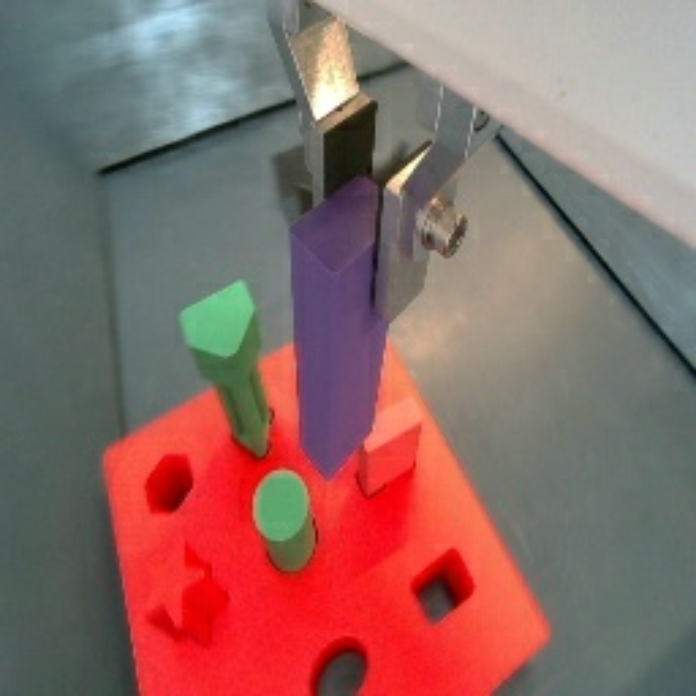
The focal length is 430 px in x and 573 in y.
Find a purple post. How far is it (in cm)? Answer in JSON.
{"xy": [338, 335], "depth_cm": 14.3}
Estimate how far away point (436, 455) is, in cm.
30.9
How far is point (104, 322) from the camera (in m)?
0.426
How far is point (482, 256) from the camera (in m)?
0.464
